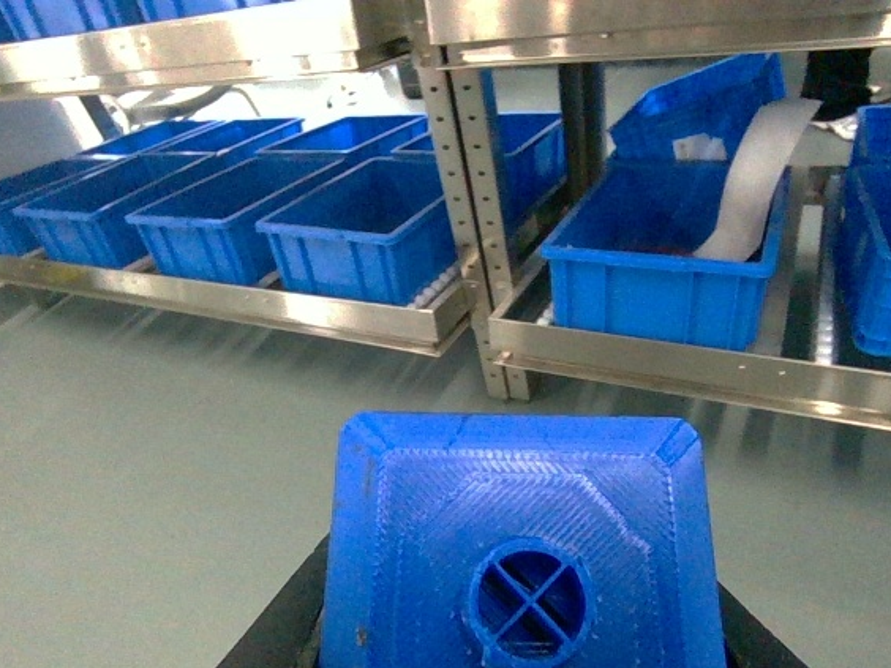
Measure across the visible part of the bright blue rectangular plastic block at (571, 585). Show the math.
Actual span ≈ 4.3 cm
Edges: (326, 585), (716, 585)
Apparent span = 716 − 326 = 390 px
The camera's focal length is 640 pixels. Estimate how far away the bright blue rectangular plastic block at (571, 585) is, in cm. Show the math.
Distance from the camera = focal length × actual span ÷ apparent span = 640 × 4.3 ÷ 390 = 7.1 cm
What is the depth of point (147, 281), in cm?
167.6
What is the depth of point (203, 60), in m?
1.081
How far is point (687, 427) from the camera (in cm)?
7.3
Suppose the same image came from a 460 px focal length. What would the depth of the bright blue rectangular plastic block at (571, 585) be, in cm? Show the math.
Distance from the camera = focal length × actual span ÷ apparent span = 460 × 4.3 ÷ 390 = 5.1 cm
